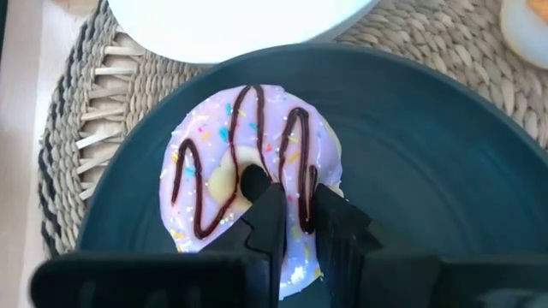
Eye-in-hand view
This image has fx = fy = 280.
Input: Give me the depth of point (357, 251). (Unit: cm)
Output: 6.6 centimetres
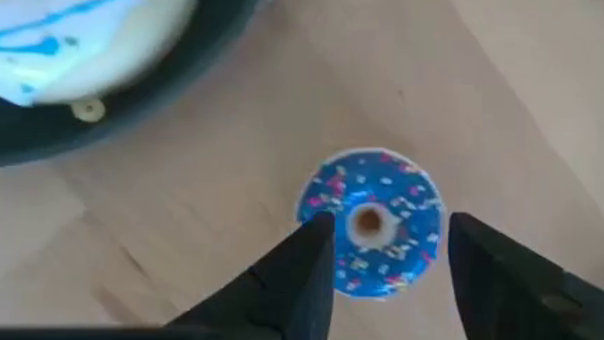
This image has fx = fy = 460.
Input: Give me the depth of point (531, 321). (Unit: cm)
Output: 6.8 centimetres
